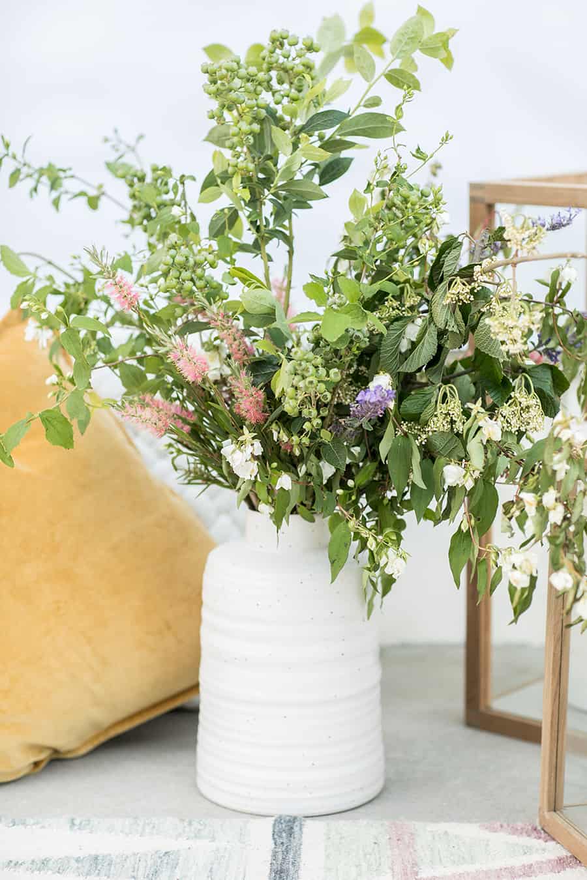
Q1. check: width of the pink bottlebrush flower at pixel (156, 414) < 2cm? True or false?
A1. False.

